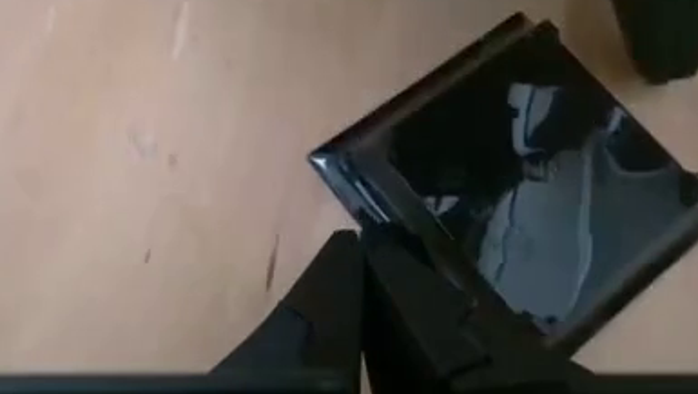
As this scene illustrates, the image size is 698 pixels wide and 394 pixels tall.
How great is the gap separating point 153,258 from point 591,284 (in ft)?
0.277

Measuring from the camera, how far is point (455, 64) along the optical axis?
0.130m

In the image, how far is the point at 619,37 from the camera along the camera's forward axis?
0.139m

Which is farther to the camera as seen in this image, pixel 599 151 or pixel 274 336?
pixel 599 151

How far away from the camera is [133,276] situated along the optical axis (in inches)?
4.42

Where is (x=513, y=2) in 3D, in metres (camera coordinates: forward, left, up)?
(0.139, -0.039, 0.046)

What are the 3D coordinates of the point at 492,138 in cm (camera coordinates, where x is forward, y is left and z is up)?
(12.2, -2.9, 1.2)

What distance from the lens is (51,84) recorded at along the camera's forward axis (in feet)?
0.400

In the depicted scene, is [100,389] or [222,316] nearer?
[100,389]

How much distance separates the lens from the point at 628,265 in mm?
117

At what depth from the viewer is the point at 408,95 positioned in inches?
4.94

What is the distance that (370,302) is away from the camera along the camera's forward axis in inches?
3.38

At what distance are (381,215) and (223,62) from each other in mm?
49

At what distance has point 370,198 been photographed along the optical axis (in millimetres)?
116

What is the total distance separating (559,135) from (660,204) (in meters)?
0.024

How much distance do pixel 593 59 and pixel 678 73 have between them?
0.017 metres

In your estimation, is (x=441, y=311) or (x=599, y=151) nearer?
(x=441, y=311)

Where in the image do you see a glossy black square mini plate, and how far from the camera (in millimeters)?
(521, 191), 118 millimeters
